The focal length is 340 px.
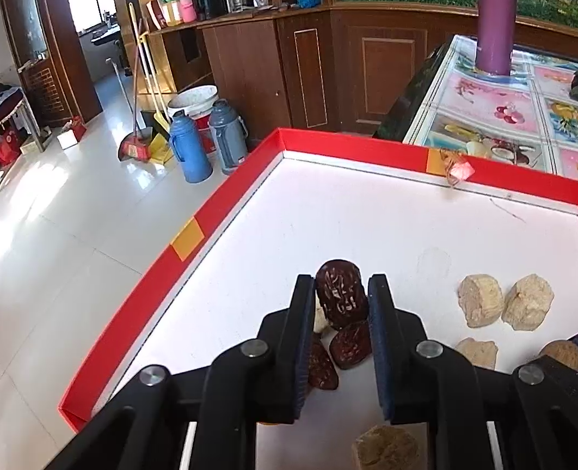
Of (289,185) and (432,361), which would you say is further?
(289,185)

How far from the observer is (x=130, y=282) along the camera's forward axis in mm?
1241

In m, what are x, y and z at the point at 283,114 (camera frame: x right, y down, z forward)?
(-0.036, -0.557, 1.492)

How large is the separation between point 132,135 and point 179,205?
2.760 ft

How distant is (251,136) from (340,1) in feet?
2.66

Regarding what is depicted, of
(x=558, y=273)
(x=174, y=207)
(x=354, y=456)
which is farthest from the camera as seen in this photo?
(x=174, y=207)

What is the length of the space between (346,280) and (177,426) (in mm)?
75

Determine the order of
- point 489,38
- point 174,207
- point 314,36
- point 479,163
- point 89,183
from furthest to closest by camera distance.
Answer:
point 89,183, point 174,207, point 314,36, point 489,38, point 479,163

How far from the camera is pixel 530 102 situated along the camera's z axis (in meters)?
0.33

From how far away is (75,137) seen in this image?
2457mm

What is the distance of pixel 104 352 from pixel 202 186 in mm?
1527

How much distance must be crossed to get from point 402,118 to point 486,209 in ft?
0.53

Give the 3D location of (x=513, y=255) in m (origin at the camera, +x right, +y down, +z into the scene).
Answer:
(0.138, 0.016, 0.175)

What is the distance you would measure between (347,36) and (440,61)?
3.214ft

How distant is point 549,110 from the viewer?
0.31 m

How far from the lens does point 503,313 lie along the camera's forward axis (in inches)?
5.72

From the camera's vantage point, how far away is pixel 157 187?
1.68 m

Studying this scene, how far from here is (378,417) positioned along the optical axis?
0.429ft

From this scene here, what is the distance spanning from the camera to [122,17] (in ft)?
4.98

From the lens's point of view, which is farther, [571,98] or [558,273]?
[571,98]

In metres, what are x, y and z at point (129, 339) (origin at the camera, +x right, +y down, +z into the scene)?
(-0.092, 0.061, 0.171)

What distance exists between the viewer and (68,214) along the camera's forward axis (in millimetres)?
1684

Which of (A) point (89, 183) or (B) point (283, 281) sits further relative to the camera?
(A) point (89, 183)
